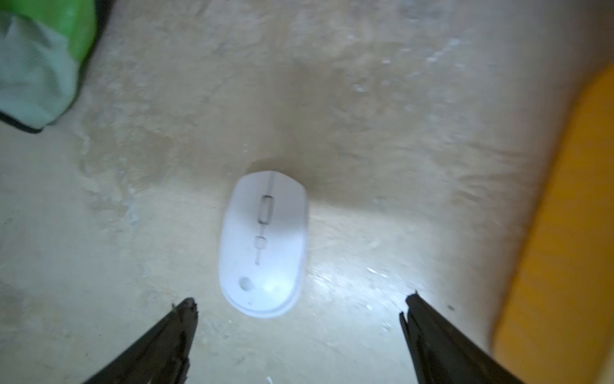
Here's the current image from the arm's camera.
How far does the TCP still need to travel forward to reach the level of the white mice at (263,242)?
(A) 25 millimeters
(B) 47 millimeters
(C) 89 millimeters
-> B
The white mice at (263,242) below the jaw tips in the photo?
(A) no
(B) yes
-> A
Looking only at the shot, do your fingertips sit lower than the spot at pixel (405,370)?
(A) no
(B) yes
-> A
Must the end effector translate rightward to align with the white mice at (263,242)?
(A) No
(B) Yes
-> A
